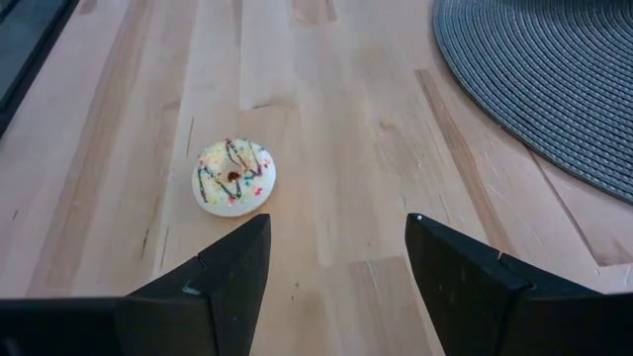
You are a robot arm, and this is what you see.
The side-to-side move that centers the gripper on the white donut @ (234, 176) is 55 mm to the left.
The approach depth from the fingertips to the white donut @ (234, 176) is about 73 mm.
